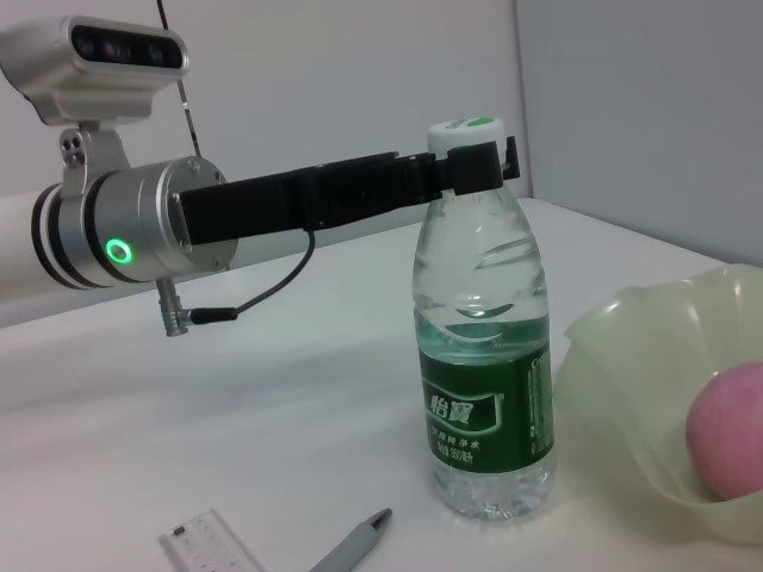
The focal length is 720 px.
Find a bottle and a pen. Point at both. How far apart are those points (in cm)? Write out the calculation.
Bottle: at (481, 300), depth ≈ 29.7 cm
Pen: at (348, 553), depth ≈ 32.2 cm
Difference across the image ≈ 12.6 cm
Depth difference = 32.2 - 29.7 = 2.5 cm
Total distance = sqrt(difference across the image^2 + depth difference^2) = sqrt(12.6^2 + 2.5^2) = 12.8 cm
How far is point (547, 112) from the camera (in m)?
0.768
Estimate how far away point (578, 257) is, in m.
0.637
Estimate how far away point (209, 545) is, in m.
0.349
